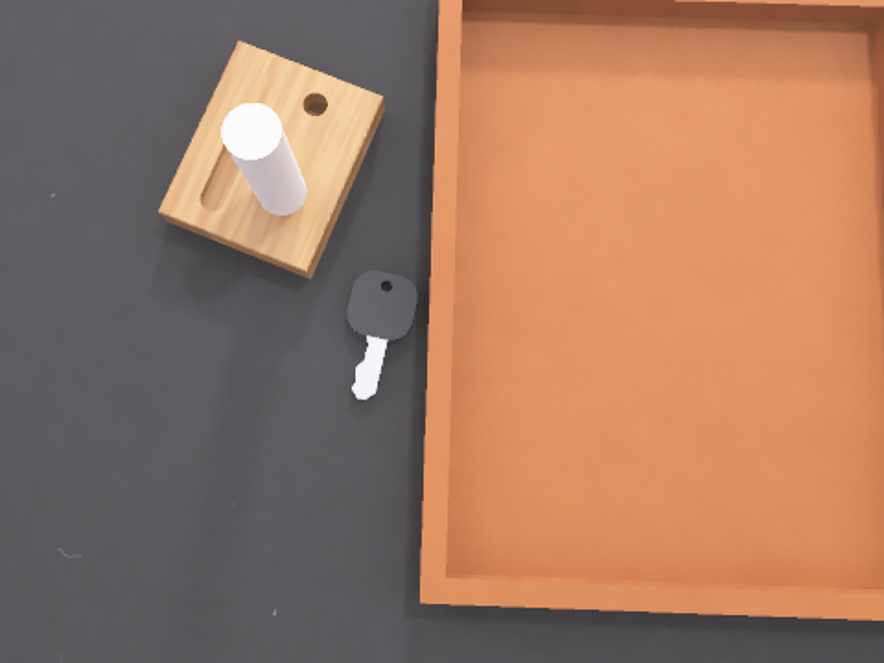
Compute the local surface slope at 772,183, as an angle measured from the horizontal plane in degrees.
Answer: 0
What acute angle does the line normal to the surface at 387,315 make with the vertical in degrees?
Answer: 0
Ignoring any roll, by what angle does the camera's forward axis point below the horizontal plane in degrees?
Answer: 81
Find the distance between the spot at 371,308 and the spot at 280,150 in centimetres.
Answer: 7
